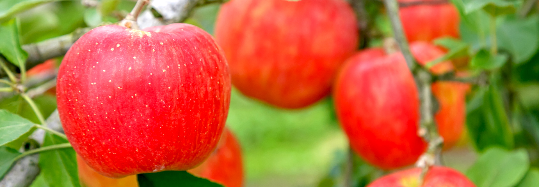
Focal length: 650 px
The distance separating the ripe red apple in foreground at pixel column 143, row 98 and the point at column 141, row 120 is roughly 1.2 cm.
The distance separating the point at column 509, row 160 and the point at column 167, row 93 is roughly 25.9 cm.
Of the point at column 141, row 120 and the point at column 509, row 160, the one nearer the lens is the point at column 141, row 120.
